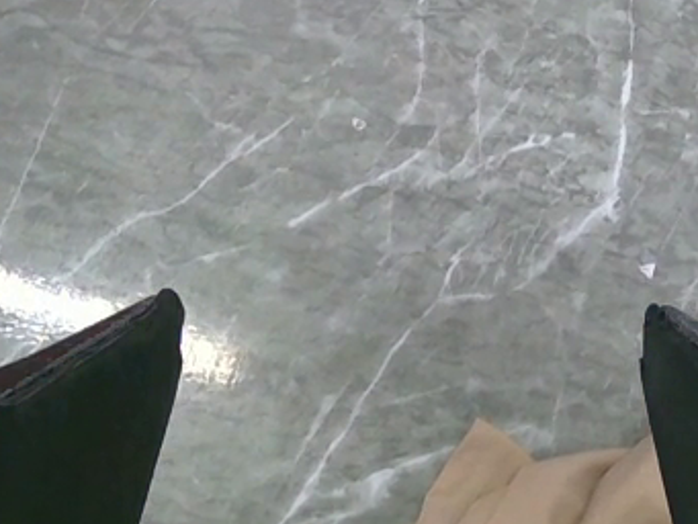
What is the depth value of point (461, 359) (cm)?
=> roughly 39.9 cm
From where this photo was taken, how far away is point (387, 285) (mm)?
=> roughly 401 mm
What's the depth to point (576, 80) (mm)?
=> roughly 447 mm
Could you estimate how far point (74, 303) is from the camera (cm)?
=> roughly 37.5 cm
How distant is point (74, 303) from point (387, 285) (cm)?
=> roughly 14.4 cm
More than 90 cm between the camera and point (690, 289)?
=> no
